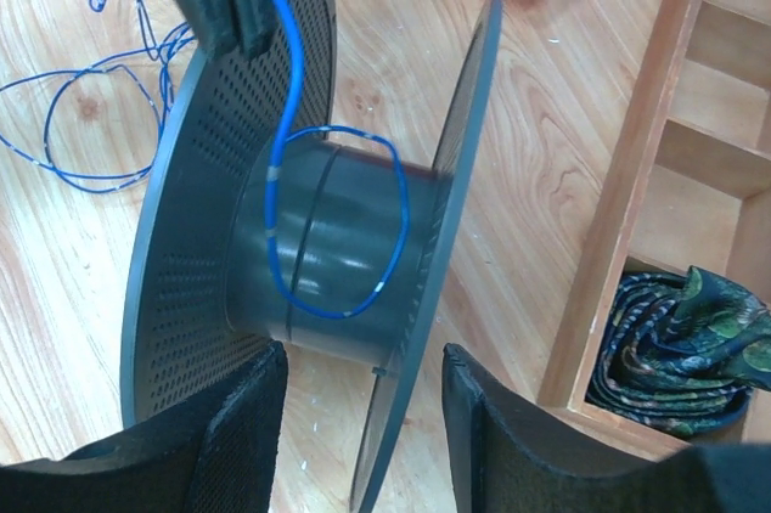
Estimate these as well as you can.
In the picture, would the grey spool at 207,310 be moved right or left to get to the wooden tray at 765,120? right
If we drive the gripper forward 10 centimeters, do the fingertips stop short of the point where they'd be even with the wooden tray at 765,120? yes
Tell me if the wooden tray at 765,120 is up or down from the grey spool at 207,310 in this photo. up
